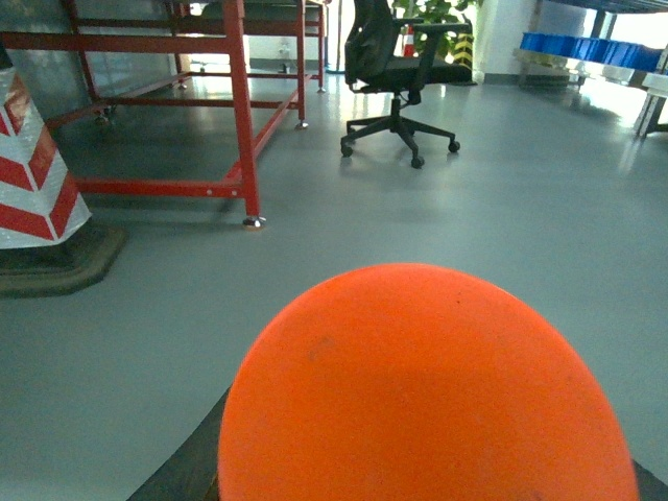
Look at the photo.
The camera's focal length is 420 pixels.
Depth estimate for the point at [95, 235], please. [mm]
Roughly 1268 millimetres
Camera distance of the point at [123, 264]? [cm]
Roughly 122.5 centimetres
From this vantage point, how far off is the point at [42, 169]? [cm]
Roughly 107.5 centimetres
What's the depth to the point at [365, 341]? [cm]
Roughly 7.2 centimetres
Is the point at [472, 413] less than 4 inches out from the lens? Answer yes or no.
Yes
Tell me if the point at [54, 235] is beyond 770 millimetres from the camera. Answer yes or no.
Yes
